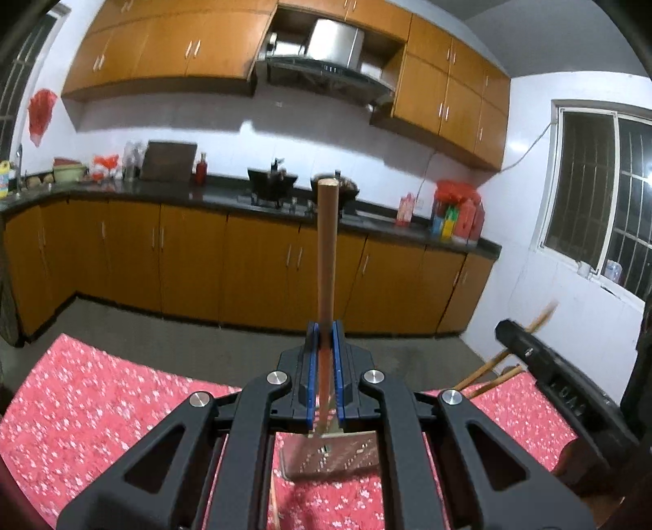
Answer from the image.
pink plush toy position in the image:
Not visible.
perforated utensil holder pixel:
<332, 459>
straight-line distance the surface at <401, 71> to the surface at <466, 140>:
0.70 m.
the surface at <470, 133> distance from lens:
1.48 m.
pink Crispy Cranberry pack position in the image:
No pink Crispy Cranberry pack in this image.
